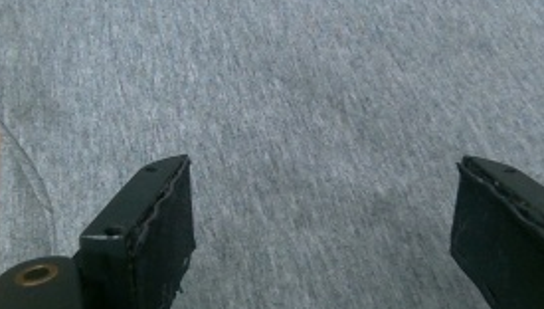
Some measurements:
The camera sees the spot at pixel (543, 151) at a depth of 13.0 cm.
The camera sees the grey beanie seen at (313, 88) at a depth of 14.0 cm.
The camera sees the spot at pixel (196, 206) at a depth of 12.2 cm.
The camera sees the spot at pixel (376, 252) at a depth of 11.7 cm.
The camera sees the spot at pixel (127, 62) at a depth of 14.4 cm.
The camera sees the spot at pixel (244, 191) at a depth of 12.5 cm.
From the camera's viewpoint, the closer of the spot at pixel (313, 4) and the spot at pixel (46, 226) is the spot at pixel (46, 226).
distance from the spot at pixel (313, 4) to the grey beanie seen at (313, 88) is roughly 3.6 cm
